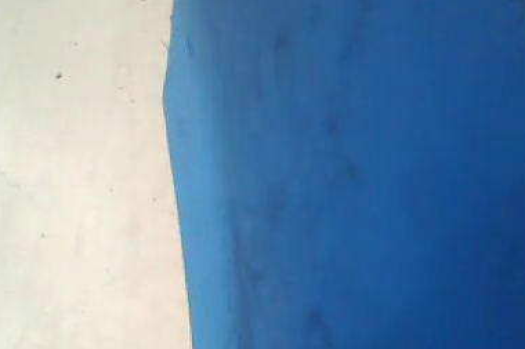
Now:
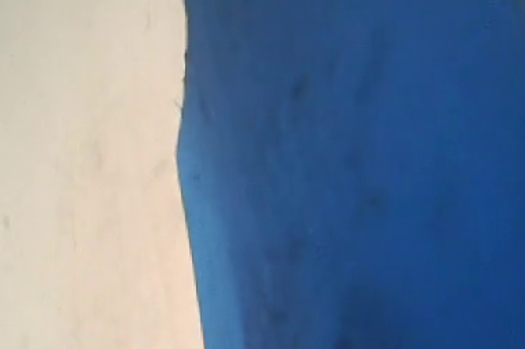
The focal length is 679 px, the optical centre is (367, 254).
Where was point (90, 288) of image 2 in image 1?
[152, 160]
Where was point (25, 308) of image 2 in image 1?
[79, 186]
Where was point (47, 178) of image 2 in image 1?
[107, 4]
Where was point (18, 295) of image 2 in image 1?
[72, 169]
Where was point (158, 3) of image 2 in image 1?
out of view
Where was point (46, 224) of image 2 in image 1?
[104, 69]
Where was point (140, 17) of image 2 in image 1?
out of view
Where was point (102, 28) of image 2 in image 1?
out of view
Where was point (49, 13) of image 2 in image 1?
out of view
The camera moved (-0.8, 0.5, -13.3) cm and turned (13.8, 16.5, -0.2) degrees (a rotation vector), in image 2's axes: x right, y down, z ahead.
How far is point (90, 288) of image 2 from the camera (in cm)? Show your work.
Same point in image 1: (152, 160)
Lens distortion: small
With the camera's turn undone = (152, 160) rotated by (-13.8, -16.5, 0.2) degrees = (-91, 323)
Shift in x = -91 - 90 = -181 px
Pixels from centre = -91 - 367 = -458 px
Depth = (focal length * move right - pixels from centre * move ahead) / shift = (679 * (-0.8) - (-458) * (-13.3)) / (-181) = (-543.2 - 6091.4) / (-181) = -6634.6 / (-181) = 36.7 cm
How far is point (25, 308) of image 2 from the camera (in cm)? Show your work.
Same point in image 1: (79, 186)
Lens distortion: small
With the camera's turn undone = (79, 186) rotated by (-13.8, -16.5, 0.2) degrees = (-195, 353)
Shift in x = -195 - 25 = -220 px
Pixels from centre = -195 - 367 = -562 px
Depth = (focal length * move right - pixels from centre * move ahead) / shift = (679 * (-0.8) - (-562) * (-13.3)) / (-220) = (-543.2 - 7474.6) / (-220) = -8017.8 / (-220) = 36.4 cm
